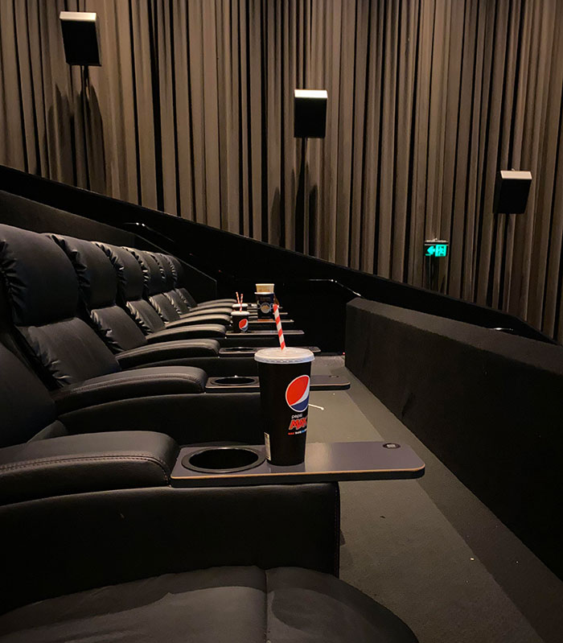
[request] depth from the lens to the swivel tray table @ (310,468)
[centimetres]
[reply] 95.4 centimetres
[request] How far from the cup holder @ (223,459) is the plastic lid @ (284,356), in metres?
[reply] 0.205 metres
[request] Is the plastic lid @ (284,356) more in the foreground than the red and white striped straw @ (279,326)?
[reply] yes
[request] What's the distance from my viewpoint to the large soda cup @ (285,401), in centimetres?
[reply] 99.2 centimetres
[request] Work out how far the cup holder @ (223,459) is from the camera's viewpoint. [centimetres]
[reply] 106.1 centimetres
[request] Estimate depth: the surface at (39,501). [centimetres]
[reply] 98.3 centimetres
